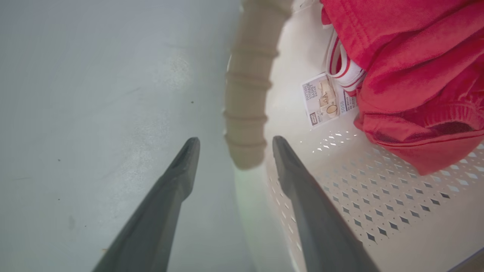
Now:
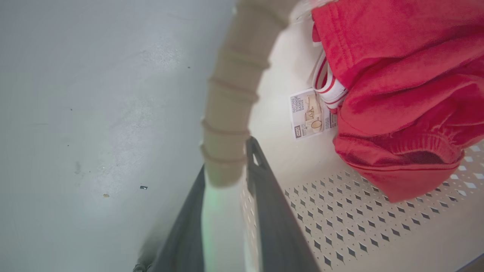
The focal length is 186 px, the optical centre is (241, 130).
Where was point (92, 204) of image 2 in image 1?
[90, 260]
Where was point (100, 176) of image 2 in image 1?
[97, 230]
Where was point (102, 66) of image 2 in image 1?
[91, 107]
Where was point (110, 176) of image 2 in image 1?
[108, 230]
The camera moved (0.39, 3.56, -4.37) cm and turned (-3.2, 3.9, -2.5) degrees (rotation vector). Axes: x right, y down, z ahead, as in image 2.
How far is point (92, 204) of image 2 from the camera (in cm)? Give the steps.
In image 1: (90, 260)
Lens distortion: too large to triangulate
Depth by eye ≈ 26.1 cm
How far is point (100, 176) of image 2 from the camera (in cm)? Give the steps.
In image 1: (97, 230)
Lens distortion: too large to triangulate
Depth by eye ≈ 24.9 cm
